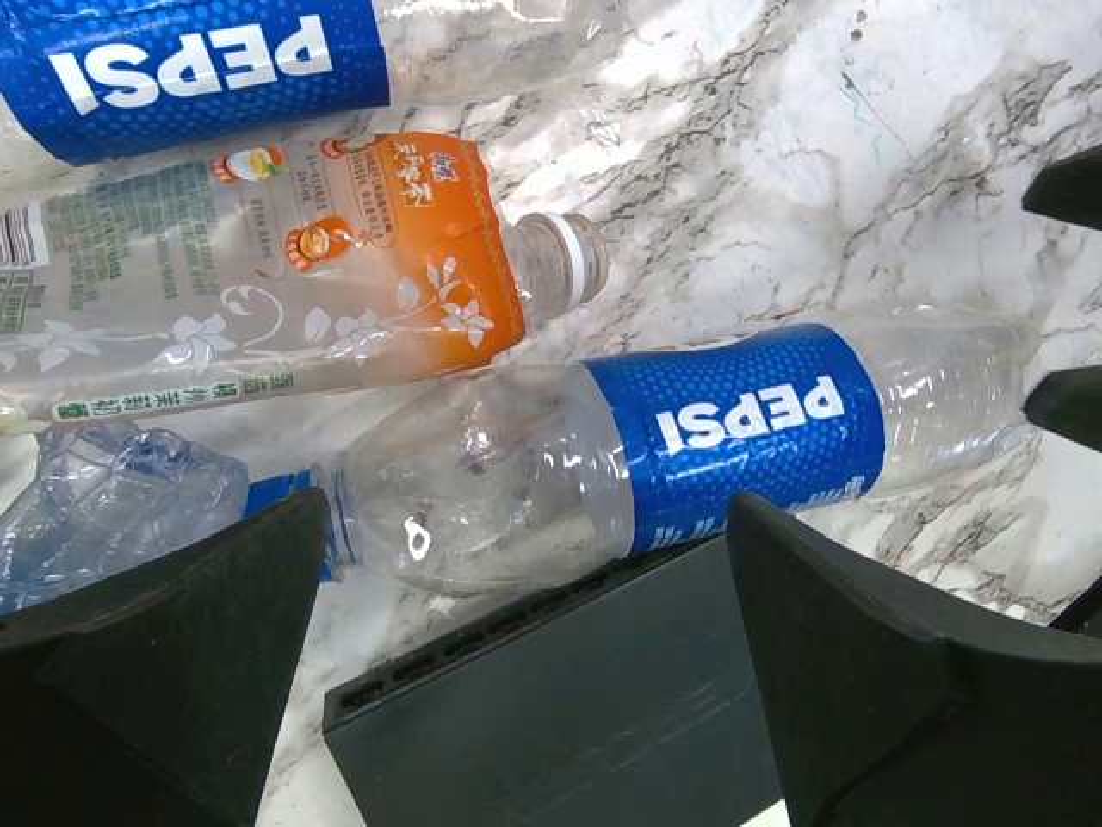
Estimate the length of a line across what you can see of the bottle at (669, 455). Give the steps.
True size: about 5.2 cm
Edge pixels: (654, 353), (682, 542)
Apparent size = sqrt((682 - 654)^2 + (542 - 353)^2) = 191 px
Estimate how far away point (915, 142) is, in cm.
25.5
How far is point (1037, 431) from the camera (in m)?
0.286
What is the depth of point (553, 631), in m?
0.200
